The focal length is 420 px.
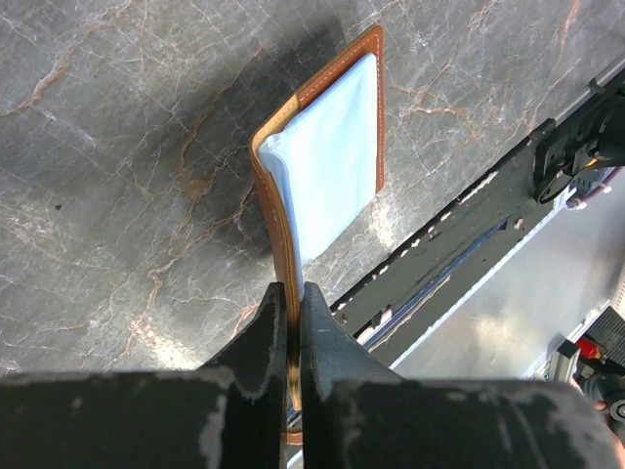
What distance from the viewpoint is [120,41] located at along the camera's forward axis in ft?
0.481

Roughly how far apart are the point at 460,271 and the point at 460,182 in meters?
0.096

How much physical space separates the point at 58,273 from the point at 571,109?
41.0 cm

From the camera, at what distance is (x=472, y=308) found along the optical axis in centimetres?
43.3

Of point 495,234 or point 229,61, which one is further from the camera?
point 495,234

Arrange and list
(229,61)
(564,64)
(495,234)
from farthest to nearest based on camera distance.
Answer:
1. (495,234)
2. (564,64)
3. (229,61)

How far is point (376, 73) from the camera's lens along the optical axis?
7.35 inches

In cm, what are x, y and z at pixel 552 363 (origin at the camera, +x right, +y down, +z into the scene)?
(42.3, 22.9, 75.2)

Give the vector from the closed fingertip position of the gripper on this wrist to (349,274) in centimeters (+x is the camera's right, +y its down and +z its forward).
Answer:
(3.1, 0.8, 13.9)

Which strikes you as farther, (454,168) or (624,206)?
(624,206)

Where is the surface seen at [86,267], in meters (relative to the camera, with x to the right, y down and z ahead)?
(-0.096, 0.014, 0.176)

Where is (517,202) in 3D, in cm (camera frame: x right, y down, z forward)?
(18.6, -2.9, 38.8)

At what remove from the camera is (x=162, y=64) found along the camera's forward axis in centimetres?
15.8

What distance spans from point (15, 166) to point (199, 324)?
0.120 meters

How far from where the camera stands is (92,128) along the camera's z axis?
0.504 feet

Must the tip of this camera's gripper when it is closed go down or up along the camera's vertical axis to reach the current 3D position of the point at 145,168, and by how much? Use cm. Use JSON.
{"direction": "up", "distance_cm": 4.6}

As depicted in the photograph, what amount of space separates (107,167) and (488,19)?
0.765 feet

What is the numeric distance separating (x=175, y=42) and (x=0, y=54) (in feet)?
0.186

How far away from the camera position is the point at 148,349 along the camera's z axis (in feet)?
0.707

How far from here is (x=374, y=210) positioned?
0.898 feet

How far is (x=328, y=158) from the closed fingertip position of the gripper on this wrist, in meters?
0.069

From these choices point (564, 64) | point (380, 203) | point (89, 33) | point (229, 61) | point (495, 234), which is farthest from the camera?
point (495, 234)

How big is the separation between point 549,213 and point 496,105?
0.194m

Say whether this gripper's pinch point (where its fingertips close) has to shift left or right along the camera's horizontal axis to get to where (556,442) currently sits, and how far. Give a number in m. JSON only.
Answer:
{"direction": "right", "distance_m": 0.024}

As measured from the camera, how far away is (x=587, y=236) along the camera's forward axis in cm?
55.2

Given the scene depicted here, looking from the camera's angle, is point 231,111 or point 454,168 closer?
point 231,111

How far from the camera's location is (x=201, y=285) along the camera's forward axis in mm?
217
